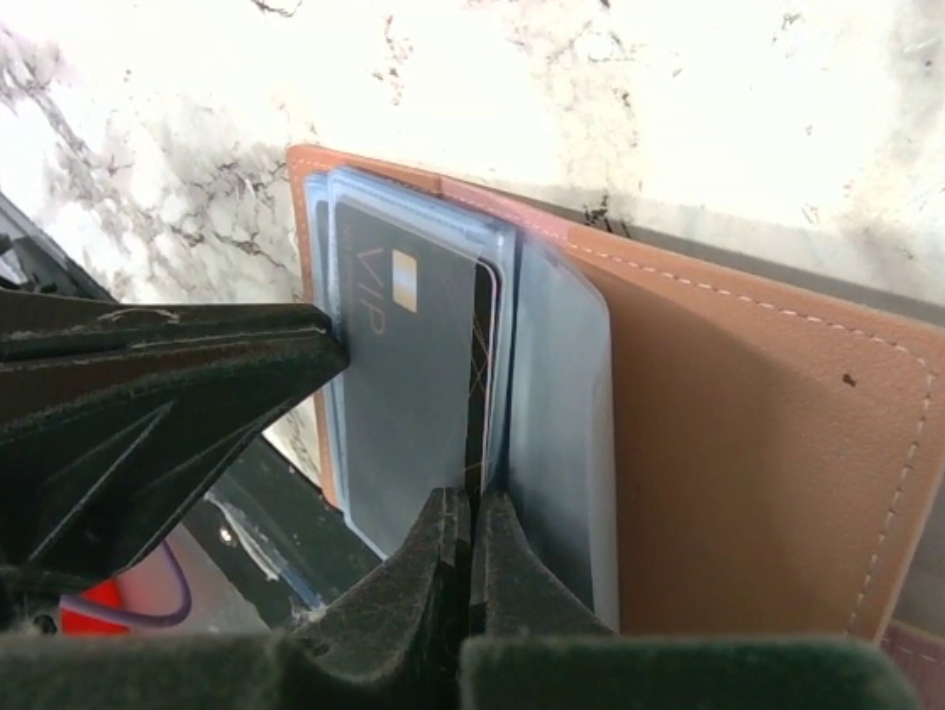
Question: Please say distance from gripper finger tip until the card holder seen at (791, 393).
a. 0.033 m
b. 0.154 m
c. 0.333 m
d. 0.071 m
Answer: d.

